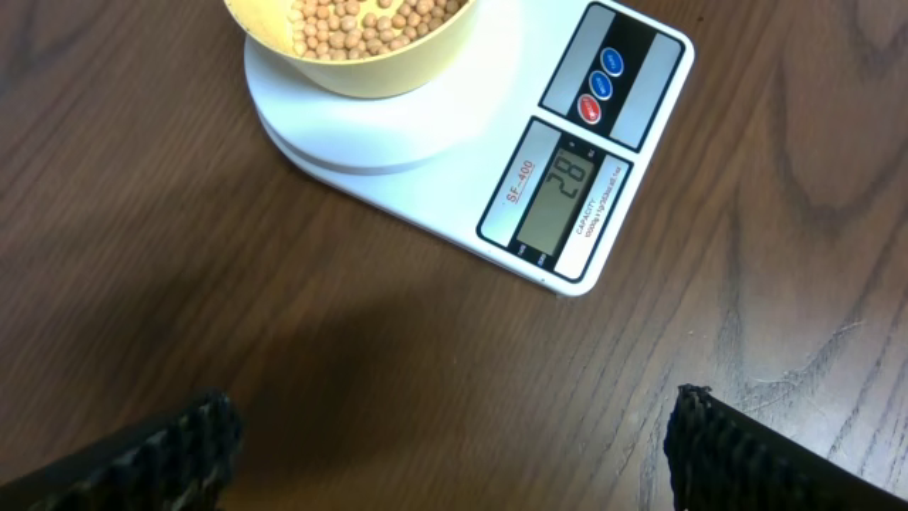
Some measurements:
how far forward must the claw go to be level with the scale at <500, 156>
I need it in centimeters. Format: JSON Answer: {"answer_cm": 15}
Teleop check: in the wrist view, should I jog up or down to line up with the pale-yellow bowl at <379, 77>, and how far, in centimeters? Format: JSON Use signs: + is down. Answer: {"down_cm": -5}
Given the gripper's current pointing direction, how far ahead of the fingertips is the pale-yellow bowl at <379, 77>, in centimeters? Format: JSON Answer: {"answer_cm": 14}
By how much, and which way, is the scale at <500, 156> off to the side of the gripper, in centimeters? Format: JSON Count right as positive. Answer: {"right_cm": 2}
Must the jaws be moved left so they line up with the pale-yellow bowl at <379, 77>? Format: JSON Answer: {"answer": true}
